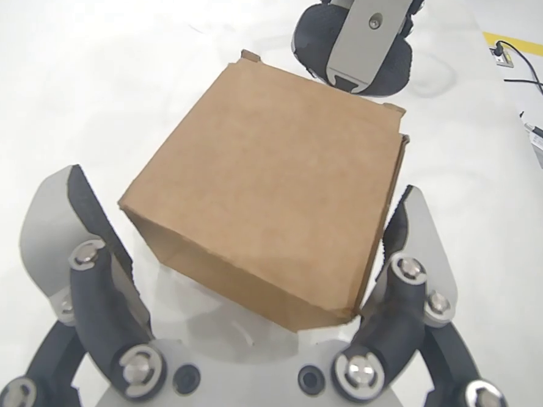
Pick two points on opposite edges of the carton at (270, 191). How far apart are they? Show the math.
Physical size ≈ 8.3 cm
Endpoints: (157, 150), (380, 232)
Size in pixels = √((380 - 157)² + (232 - 150)²) = 238 px
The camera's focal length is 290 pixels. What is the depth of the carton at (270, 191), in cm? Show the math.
Distance from the camera = focal length · physical size / size in pixels = 290 · 8.3 / 238 = 10.1 cm
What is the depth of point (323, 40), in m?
0.14
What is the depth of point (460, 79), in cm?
26.9
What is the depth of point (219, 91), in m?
0.12
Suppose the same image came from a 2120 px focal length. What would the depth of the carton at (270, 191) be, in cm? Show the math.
Distance from the camera = focal length · physical size / size in pixels = 2120 · 8.3 / 238 = 73.9 cm
